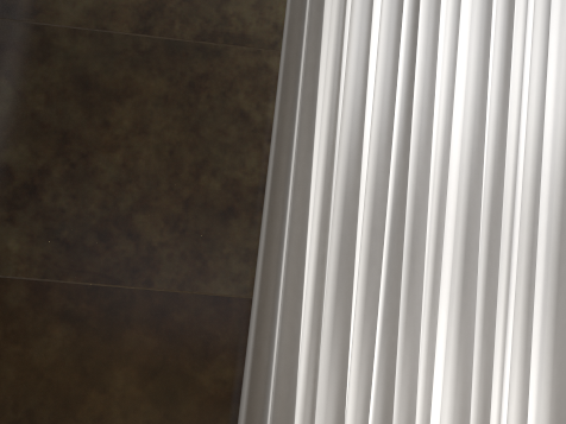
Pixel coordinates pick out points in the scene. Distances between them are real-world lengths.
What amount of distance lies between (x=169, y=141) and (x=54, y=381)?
0.36 m

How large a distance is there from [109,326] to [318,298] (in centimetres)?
29

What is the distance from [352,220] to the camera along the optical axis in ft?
4.81

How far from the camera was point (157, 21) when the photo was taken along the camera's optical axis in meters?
1.46

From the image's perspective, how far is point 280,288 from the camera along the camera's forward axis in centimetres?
147

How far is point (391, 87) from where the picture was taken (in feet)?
4.83

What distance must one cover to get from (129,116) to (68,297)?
0.26 meters

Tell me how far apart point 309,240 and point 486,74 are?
354 millimetres

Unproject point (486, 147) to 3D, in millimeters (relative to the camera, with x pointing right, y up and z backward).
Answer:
(301, 96, -1530)

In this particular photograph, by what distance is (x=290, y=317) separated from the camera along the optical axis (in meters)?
1.45

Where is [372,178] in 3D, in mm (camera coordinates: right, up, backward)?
(127, 49, -1476)

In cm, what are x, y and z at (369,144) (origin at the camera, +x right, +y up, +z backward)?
(12, 10, -149)

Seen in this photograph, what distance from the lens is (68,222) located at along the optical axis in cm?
146

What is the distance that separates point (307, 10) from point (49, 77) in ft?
1.27

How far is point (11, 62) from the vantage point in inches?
56.4

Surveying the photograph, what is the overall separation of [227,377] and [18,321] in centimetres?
30

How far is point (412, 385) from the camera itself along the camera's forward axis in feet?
4.90

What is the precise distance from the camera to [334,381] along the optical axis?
1.47 meters
